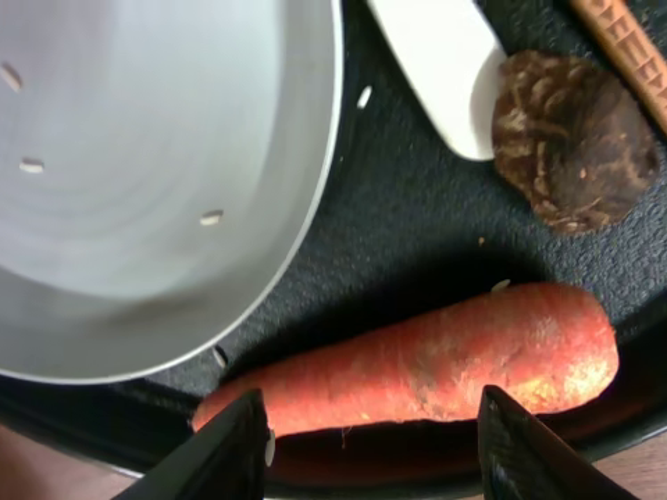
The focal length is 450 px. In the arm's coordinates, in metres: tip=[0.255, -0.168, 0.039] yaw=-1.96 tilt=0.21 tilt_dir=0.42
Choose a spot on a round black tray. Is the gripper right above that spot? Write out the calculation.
Round black tray: pixel (417, 222)
Spot straight below the gripper: (388, 348)
Error right in the image ~ 0.005 m
Error up in the image ~ 0.030 m
Image right, in the arm's axes = (cos(yaw), sin(yaw)) = (cos(-1.96), sin(-1.96)) = (-0.379, -0.925)
Image up, in the arm's axes = (-sin(yaw), cos(yaw)) = (0.925, -0.379)
Move = error right * image right + error up * image up = 0.005 * (-0.379, -0.925) + 0.030 * (0.925, -0.379) = (0.026, -0.016) m
New position = tip + move = (0.255, -0.168) + (0.026, -0.016) = (0.281, -0.184) m
Distance to move = sqrt(0.026**2 + (-0.016)**2) = 0.031 m
Lined up (within 0.02 m)? 0.031 >= 0.02, so no
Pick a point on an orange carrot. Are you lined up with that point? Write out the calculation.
Orange carrot: pixel (417, 361)
Spot straight below the gripper: (388, 348)
Error right in the image ~ 0.008 m
Error up in the image ~ 0.000 m
Image right, in the arm's axes = (cos(yaw), sin(yaw)) = (cos(-1.96), sin(-1.96)) = (-0.379, -0.925)
Image up, in the arm's axes = (-sin(yaw), cos(yaw)) = (0.925, -0.379)
Move = error right * image right + error up * image up = 0.008 * (-0.379, -0.925) + 0.000 * (0.925, -0.379) = (-0.003, -0.007) m
New position = tip + move = (0.255, -0.168) + (-0.003, -0.007) = (0.252, -0.175) m
Distance to move = sqrt((-0.003)**2 + (-0.007)**2) = 0.008 m
Lined up (within 0.02 m)? 0.008 < 0.02, so yes
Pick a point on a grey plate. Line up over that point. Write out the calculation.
Grey plate: pixel (111, 181)
Spot straight below the gripper: (388, 348)
Error right in the image ~ -0.086 m
Error up in the image ~ 0.039 m
Image right, in the arm's axes = (cos(yaw), sin(yaw)) = (cos(-1.96), sin(-1.96)) = (-0.379, -0.925)
Image up, in the arm's axes = (-sin(yaw), cos(yaw)) = (0.925, -0.379)
Move = error right * image right + error up * image up = -0.086 * (-0.379, -0.925) + 0.039 * (0.925, -0.379) = (0.069, 0.065) m
New position = tip + move = (0.255, -0.168) + (0.069, 0.065) = (0.324, -0.103) m
Distance to move = sqrt(0.069**2 + 0.065**2) = 0.095 m
Lined up before moving (within 0.02 m)? 0.095 >= 0.02, so no
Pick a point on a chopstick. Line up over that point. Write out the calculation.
Chopstick: pixel (660, 97)
Spot straight below the gripper: (388, 348)
Error right in the image ~ 0.061 m
Error up in the image ~ 0.064 m
Image right, in the arm's axes = (cos(yaw), sin(yaw)) = (cos(-1.96), sin(-1.96)) = (-0.379, -0.925)
Image up, in the arm's axes = (-sin(yaw), cos(yaw)) = (0.925, -0.379)
Move = error right * image right + error up * image up = 0.061 * (-0.379, -0.925) + 0.064 * (0.925, -0.379) = (0.036, -0.081) m
New position = tip + move = (0.255, -0.168) + (0.036, -0.081) = (0.291, -0.249) m
Distance to move = sqrt(0.036**2 + (-0.081)**2) = 0.089 m
Lined up before moving (within 0.02 m)? 0.089 >= 0.02, so no
